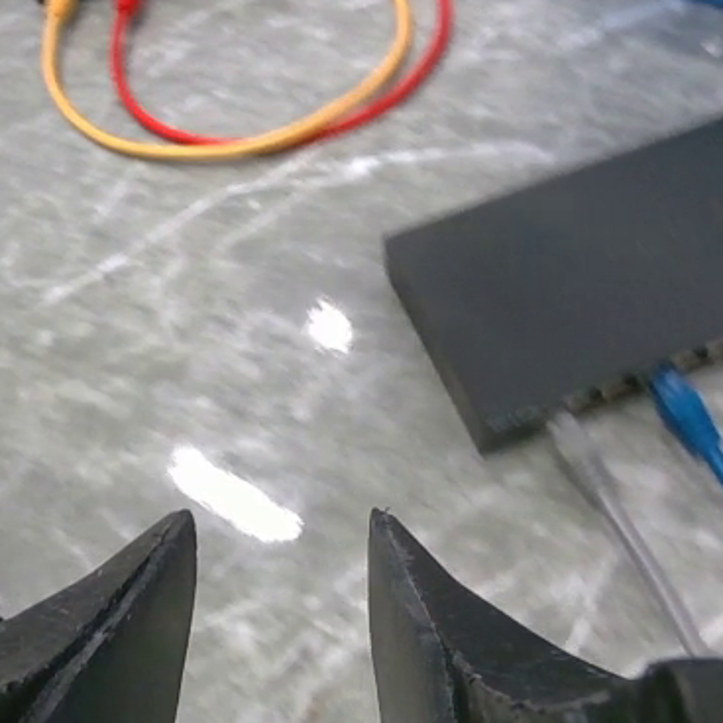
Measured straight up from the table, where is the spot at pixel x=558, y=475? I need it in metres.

Its height is 0.000 meters.

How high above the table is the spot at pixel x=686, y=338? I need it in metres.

It's 0.025 meters up.

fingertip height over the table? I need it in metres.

The tips are 0.134 meters up.

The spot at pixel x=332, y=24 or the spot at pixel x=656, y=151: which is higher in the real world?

It's the spot at pixel x=656, y=151.

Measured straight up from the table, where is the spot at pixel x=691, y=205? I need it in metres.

Its height is 0.025 meters.

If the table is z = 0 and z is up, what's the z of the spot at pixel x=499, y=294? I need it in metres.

Its height is 0.025 meters.

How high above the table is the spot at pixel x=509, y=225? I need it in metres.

Its height is 0.025 meters.

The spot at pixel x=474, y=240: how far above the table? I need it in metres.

Its height is 0.025 meters.

